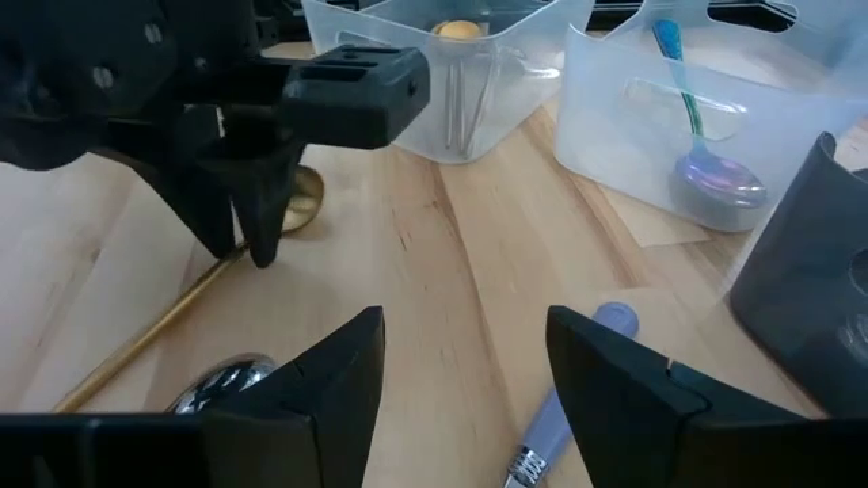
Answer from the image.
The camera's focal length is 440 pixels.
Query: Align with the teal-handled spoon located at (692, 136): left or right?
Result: right
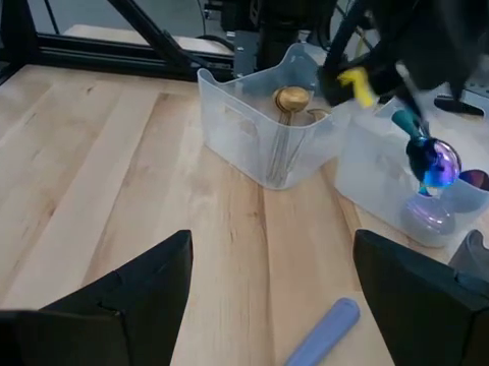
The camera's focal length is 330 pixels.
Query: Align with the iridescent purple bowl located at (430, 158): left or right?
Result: right
